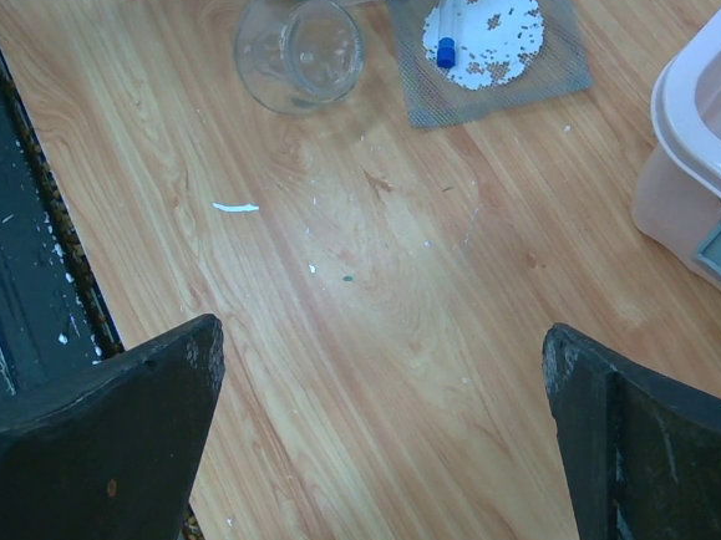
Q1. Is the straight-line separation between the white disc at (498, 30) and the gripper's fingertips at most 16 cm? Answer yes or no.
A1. No.

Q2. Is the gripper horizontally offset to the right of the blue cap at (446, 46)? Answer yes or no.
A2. No.

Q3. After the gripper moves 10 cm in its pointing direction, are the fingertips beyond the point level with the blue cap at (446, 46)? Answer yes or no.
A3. No.

